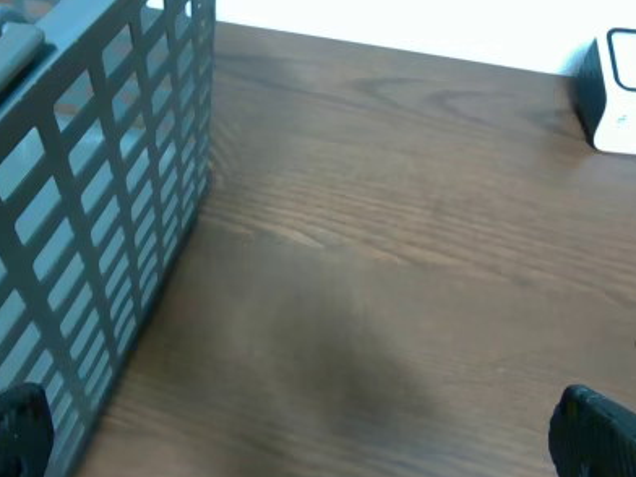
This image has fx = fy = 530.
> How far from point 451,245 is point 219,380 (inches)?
Roughly 9.1 inches in a straight line.
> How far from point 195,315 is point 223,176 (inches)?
Roughly 6.0 inches in a straight line.
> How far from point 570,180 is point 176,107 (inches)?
Roughly 16.2 inches in a straight line.
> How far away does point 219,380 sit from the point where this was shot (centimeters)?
That's 37.2 centimeters.
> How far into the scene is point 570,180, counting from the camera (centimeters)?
Its depth is about 53.7 centimeters.
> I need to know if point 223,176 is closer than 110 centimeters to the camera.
yes
